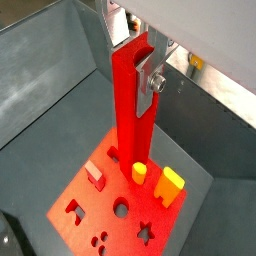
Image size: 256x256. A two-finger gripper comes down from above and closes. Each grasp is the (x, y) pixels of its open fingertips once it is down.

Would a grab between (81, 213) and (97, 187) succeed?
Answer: No

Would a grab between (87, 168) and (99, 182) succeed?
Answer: No

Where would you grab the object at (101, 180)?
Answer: [[88, 185], [100, 169]]

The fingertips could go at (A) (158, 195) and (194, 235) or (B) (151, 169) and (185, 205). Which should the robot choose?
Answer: B

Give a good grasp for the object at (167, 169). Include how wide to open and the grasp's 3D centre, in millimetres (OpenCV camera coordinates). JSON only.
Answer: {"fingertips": [[161, 202], [176, 169]], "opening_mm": 63, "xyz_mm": [86, 83, 301]}

